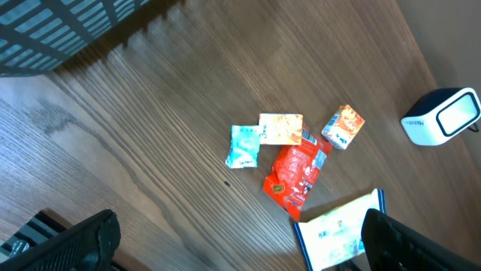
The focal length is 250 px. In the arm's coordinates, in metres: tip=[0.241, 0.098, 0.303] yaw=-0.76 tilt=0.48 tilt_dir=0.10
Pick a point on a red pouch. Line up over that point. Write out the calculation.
Red pouch: pixel (289, 181)
Where the gripper would land: (176, 137)
Offset right in the picture: about 0.189 m
Offset up in the picture: about -0.080 m
Picture right, in the arm's axes = (cos(yaw), sin(yaw)) = (cos(-0.76), sin(-0.76)) = (0.725, -0.689)
Picture up, in the arm's axes = (-sin(yaw), cos(yaw)) = (0.689, 0.725)
Move = offset right * picture right + offset up * picture up = 0.189 * (0.725, -0.689) + (-0.080) * (0.689, 0.725) = (0.082, -0.188) m
Goal = tip + move = (0.241, 0.098) + (0.082, -0.188) = (0.323, -0.090) m
Distance to move = sqrt(0.082^2 + (-0.188)^2) = 0.205 m
Lined up before moving (within 0.02 m)? 0.205 >= 0.02, so no
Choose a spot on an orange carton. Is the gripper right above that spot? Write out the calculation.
Orange carton: pixel (341, 129)
Where the gripper would land: (176, 137)
Offset right in the picture: about 0.304 m
Offset up in the picture: about 0.011 m
Picture right, in the arm's axes = (cos(yaw), sin(yaw)) = (cos(-0.76), sin(-0.76)) = (0.725, -0.689)
Picture up, in the arm's axes = (-sin(yaw), cos(yaw)) = (0.689, 0.725)
Move = offset right * picture right + offset up * picture up = 0.304 * (0.725, -0.689) + 0.011 * (0.689, 0.725) = (0.228, -0.201) m
Goal = tip + move = (0.241, 0.098) + (0.228, -0.201) = (0.469, -0.103) m
Distance to move = sqrt(0.228^2 + (-0.201)^2) = 0.304 m
Lined up (within 0.02 m)? 0.304 >= 0.02, so no
